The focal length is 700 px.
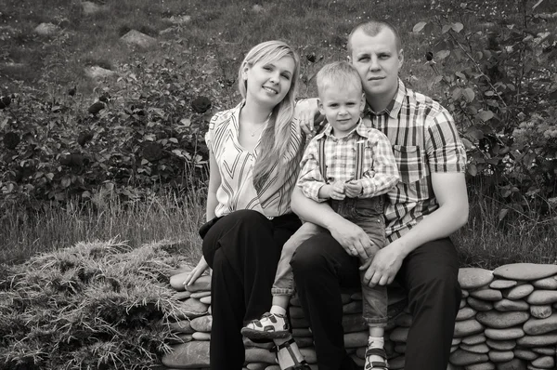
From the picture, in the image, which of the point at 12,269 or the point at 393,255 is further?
the point at 12,269

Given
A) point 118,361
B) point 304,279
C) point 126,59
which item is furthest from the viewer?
point 126,59

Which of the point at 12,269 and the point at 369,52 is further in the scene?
the point at 12,269

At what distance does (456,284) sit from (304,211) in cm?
74

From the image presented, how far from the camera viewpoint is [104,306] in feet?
11.5

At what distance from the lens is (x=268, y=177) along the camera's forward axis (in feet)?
11.1

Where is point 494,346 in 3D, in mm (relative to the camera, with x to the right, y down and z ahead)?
(997, 744, 3254)

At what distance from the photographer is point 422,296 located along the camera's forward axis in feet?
9.02

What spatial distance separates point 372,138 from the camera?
122 inches

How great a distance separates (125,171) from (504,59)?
2.63m

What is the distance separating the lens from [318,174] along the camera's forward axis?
3.15 metres

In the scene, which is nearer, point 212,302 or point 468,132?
point 212,302

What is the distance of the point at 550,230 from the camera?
3725mm

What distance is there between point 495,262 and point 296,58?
143 centimetres

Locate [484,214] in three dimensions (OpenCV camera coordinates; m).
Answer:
(1.14, 0.16, 3.92)

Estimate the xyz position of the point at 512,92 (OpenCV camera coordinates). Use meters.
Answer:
(1.36, -0.54, 4.10)

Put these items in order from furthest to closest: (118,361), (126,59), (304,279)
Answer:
(126,59) > (118,361) > (304,279)

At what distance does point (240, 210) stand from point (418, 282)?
88 cm

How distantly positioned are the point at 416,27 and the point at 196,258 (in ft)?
5.78

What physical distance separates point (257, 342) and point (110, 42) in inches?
286

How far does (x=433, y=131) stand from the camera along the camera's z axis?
10.3ft

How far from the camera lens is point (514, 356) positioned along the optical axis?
3.27 metres

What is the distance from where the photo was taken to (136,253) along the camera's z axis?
3.94 meters
